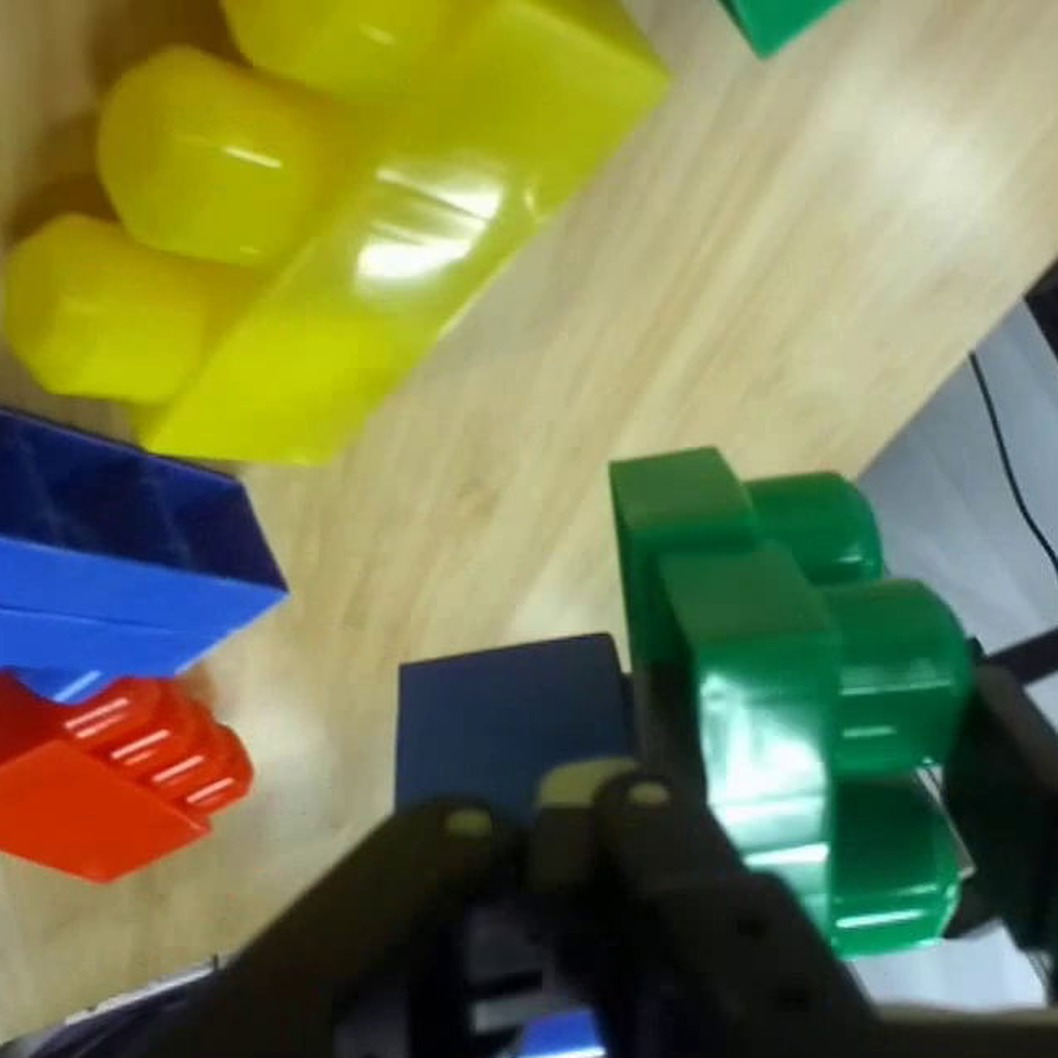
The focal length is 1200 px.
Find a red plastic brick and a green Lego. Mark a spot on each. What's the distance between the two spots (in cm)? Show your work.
Red plastic brick: at (84, 786), depth ≈ 30.7 cm
Green Lego: at (799, 654), depth ≈ 14.6 cm
Difference across the image ≈ 16.4 cm
Depth difference = 30.7 - 14.6 = 16.1 cm
Straight-line distance = √(difference across the image² + depth difference²) = √(16.4² + 16.1²) = 23.0 cm
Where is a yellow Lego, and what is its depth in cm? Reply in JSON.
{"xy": [332, 186], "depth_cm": 16.1}
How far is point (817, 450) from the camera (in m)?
0.424
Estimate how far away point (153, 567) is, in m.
0.232
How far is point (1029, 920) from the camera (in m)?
0.140
